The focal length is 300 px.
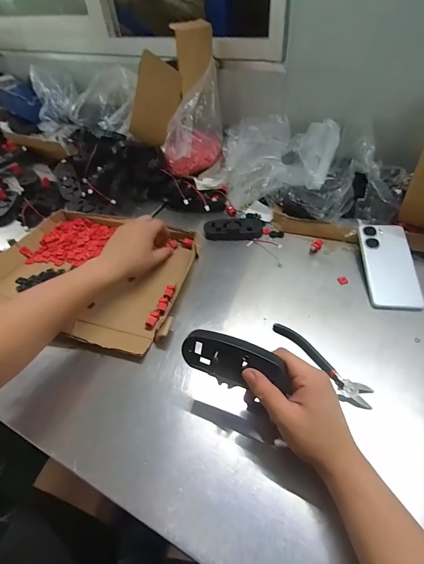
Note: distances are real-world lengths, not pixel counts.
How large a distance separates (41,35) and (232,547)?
62.85 inches

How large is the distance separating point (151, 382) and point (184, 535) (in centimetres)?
16.8

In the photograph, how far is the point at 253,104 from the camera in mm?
743

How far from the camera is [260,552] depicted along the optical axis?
0.28 metres

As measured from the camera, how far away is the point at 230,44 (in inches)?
27.23

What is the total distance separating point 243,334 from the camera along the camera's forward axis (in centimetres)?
44.9

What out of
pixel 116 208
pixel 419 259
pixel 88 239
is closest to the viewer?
pixel 419 259

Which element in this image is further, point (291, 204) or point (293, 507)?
point (291, 204)

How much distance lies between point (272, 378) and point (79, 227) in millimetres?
505

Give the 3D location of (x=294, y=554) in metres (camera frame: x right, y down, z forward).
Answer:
(0.076, 0.252, 0.278)

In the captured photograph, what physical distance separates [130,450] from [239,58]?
81.1 cm

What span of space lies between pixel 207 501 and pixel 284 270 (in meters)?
0.37

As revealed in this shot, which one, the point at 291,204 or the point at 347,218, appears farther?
the point at 291,204

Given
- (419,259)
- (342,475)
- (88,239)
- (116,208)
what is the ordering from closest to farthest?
(342,475) < (419,259) < (88,239) < (116,208)

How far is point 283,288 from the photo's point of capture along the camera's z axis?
0.51m

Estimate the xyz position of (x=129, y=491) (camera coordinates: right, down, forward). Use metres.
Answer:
(-0.087, 0.221, 0.318)

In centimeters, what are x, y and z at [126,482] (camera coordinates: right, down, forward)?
(-9.1, 21.6, 32.4)

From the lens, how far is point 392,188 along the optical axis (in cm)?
61.6

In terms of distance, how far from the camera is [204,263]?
56.1cm

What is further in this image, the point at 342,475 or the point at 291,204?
the point at 291,204

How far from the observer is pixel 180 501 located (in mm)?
309

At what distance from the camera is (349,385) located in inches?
14.73

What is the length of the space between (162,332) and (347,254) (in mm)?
356
